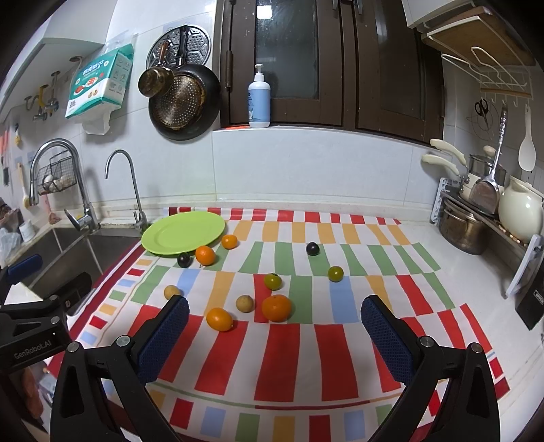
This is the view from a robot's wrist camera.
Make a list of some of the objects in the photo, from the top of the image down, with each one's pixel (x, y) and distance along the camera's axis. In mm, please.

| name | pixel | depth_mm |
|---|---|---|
| black frying pan | [190, 106] | 425 |
| metal faucet | [141, 224] | 516 |
| green plate | [177, 234] | 486 |
| black round fruit | [312, 249] | 417 |
| black round fruit | [184, 259] | 376 |
| green cherry tomato | [335, 273] | 344 |
| green cherry tomato | [272, 281] | 327 |
| small brown longan | [170, 290] | 293 |
| striped tablecloth | [274, 345] | 242 |

